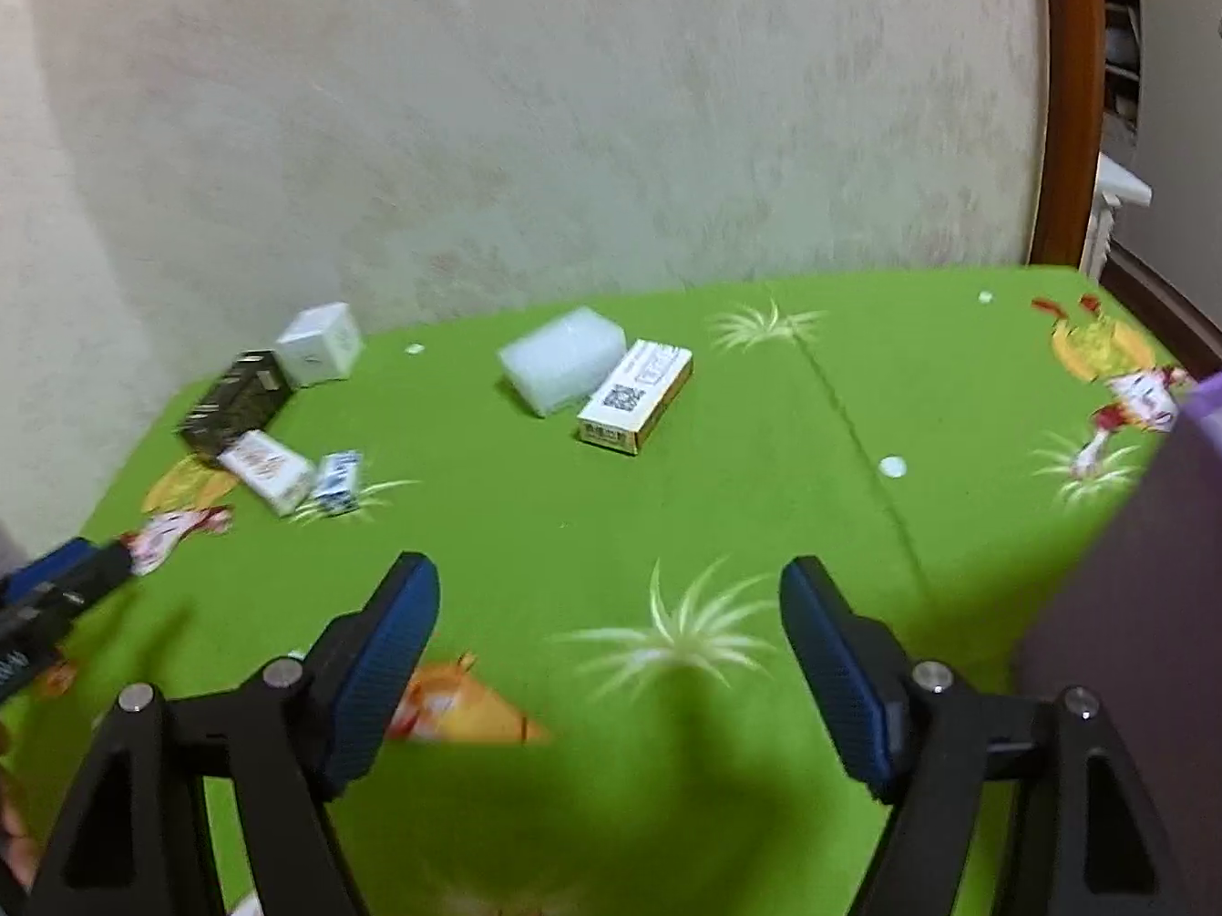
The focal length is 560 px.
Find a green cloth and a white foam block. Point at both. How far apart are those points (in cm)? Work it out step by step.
Green cloth: pixel (690, 838), depth ≈ 12.9 cm
White foam block: pixel (553, 365), depth ≈ 27.9 cm
Difference in the image plane ≈ 15.8 cm
Depth difference = 27.9 - 12.9 = 15.0 cm
Straight-line distance = √(difference in the image plane² + depth difference²) = √(15.8² + 15.0²) = 21.8 cm
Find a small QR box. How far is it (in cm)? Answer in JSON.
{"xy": [629, 403], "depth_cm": 26.0}
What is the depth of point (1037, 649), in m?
0.127
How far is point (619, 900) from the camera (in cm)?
11.6
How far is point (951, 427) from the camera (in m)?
0.232
